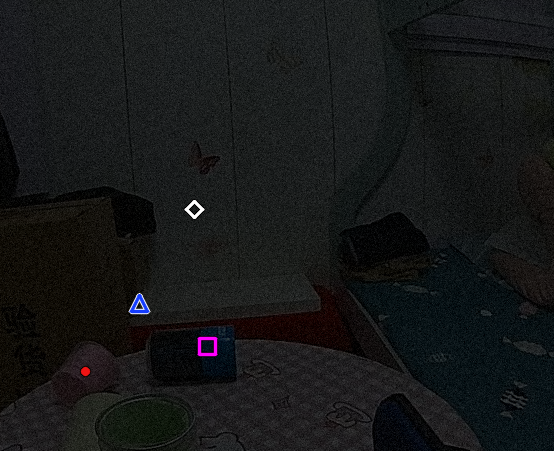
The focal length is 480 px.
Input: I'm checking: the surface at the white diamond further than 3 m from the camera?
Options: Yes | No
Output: No
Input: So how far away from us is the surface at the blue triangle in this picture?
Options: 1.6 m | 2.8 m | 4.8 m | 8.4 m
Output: 1.6 m
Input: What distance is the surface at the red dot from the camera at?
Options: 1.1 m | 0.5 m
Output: 0.5 m
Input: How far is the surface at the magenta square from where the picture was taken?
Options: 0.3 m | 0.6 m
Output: 0.6 m
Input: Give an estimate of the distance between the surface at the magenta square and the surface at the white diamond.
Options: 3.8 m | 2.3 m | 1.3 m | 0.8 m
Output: 1.3 m
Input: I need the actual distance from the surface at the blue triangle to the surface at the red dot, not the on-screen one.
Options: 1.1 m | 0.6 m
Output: 1.1 m
